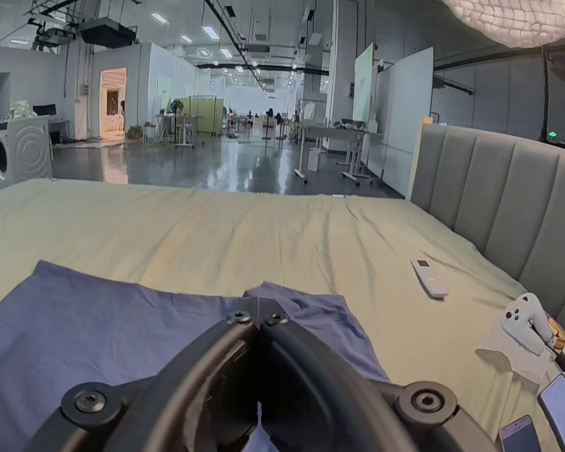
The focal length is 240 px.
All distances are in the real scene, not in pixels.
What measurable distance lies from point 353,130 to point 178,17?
638.8cm

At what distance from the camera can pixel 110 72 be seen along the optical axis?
200.09 inches

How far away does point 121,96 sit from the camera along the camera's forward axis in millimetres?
5487

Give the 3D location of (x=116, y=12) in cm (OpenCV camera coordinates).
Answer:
(-448.5, -574.2, 380.5)

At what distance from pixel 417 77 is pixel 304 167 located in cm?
214.5

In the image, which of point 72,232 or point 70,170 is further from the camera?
point 70,170

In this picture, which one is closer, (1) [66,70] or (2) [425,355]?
(2) [425,355]

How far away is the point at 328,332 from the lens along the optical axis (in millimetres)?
340

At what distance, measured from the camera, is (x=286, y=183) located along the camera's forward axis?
3016 mm

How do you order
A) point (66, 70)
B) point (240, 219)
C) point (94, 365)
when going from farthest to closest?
point (66, 70)
point (240, 219)
point (94, 365)

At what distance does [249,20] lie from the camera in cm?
568.0

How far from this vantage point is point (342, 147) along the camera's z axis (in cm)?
546.9

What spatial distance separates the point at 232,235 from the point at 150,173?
3.025 meters

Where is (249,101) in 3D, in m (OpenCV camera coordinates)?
(-0.910, -3.611, 6.447)

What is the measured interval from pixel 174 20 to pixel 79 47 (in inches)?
118.65

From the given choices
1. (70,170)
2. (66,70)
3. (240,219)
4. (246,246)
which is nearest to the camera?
(246,246)

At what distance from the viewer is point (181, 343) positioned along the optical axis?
0.980ft

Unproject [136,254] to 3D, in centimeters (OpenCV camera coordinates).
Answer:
(-31.6, 6.9, 47.2)

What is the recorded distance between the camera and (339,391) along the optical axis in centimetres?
5.7

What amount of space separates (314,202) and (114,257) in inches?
26.86

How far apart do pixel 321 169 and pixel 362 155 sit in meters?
0.933

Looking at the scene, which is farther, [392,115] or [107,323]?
[392,115]

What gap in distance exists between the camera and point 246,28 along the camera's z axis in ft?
19.345
